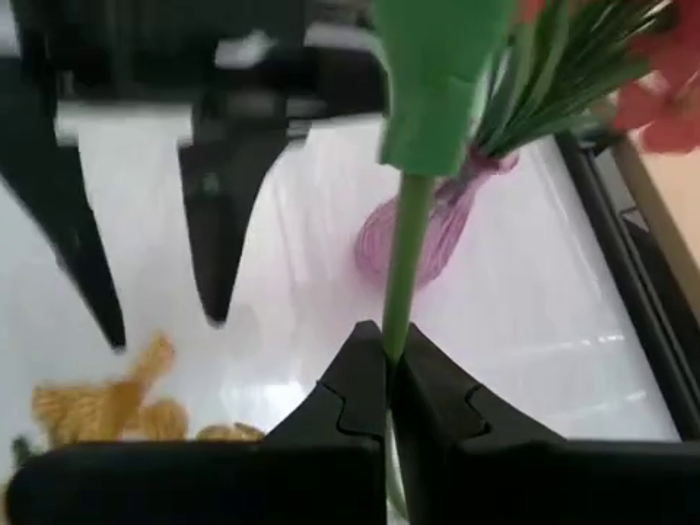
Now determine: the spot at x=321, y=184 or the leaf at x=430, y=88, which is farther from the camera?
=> the spot at x=321, y=184
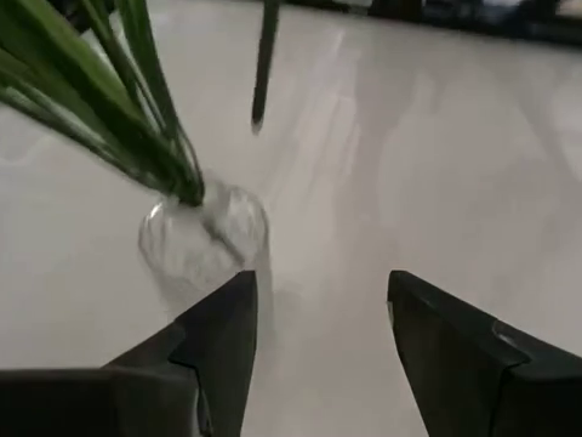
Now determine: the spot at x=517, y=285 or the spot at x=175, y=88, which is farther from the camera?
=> the spot at x=175, y=88
